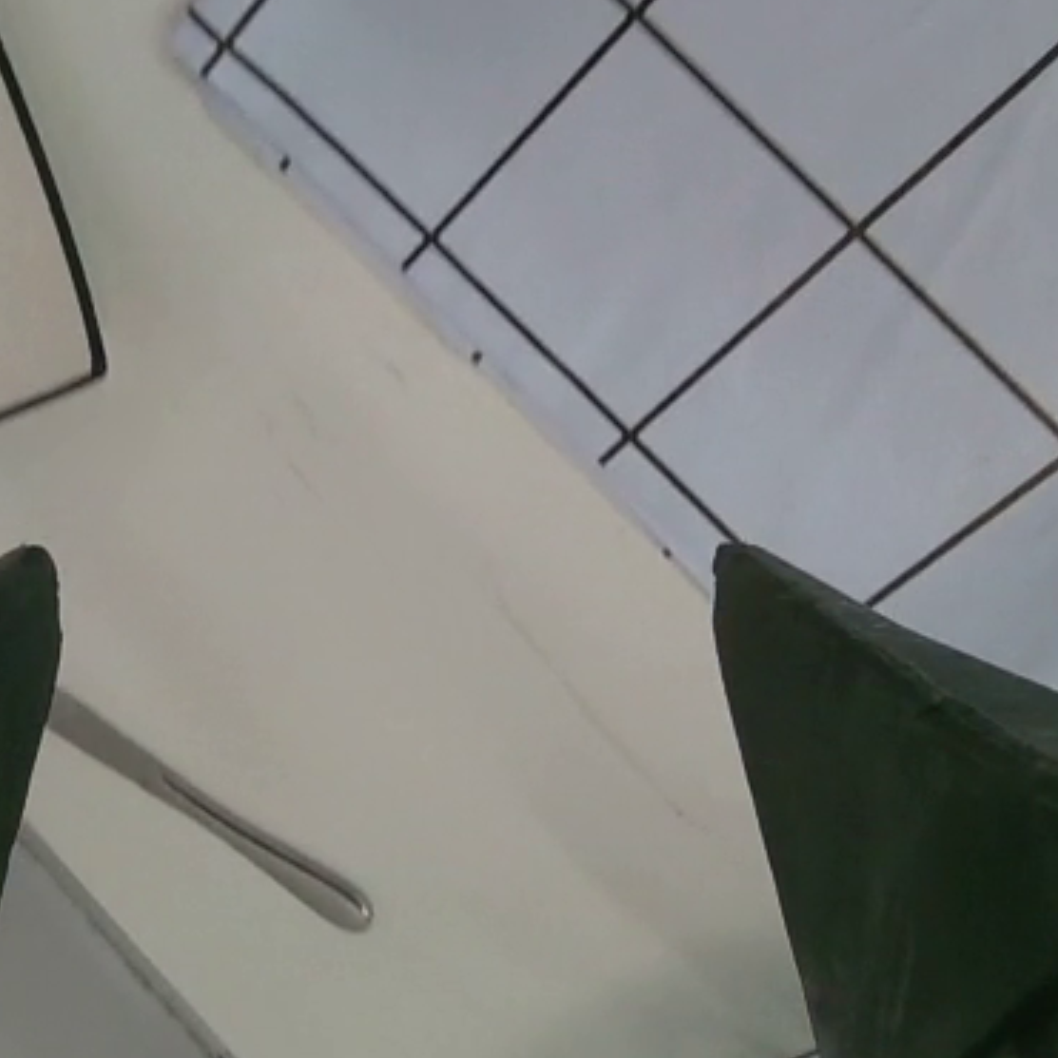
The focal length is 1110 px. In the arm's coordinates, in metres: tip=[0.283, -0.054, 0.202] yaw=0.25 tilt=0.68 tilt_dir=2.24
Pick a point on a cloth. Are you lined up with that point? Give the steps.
Cloth: pixel (848, 178)
Spot straight below the gripper: (596, 337)
Error right in the picture ≈ 0.065 m
Error up in the picture ≈ 0.045 m
Picture right, in the arm's axes = (cos(yaw), sin(yaw)) = (cos(0.25), sin(0.25)) = (0.969, 0.247)
Picture up, in the arm's axes = (-sin(yaw), cos(yaw)) = (-0.247, 0.969)
Move = error right × picture right + error up × picture up = 0.065 × (0.969, 0.247) + 0.045 × (-0.247, 0.969) = (0.052, 0.060) m
Target = tip + move = (0.283, -0.054) + (0.052, 0.060) = (0.335, 0.006) m
Length of the move = √(0.052² + 0.060²) = 0.079 m
Lined up (within 0.02 m)? 0.079 ≥ 0.02, so no
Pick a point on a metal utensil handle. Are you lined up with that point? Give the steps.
Metal utensil handle: pixel (226, 834)
Spot straight below the gripper: (596, 337)
Error right in the picture ≈ -0.130 m
Error up in the picture ≈ -0.193 m
Picture right, in the arm's axes = (cos(yaw), sin(yaw)) = (cos(0.25), sin(0.25)) = (0.969, 0.247)
Picture up, in the arm's axes = (-sin(yaw), cos(yaw)) = (-0.247, 0.969)
Move = error right × picture right + error up × picture up = -0.130 × (0.969, 0.247) + (-0.193) × (-0.247, 0.969) = (-0.078, -0.219) m
Target = tip + move = (0.283, -0.054) + (-0.078, -0.219) = (0.205, -0.273) m
Length of the move = √((-0.078)² + (-0.219)²) = 0.232 m
Lined up (within 0.02 m)? 0.232 ≥ 0.02, so no
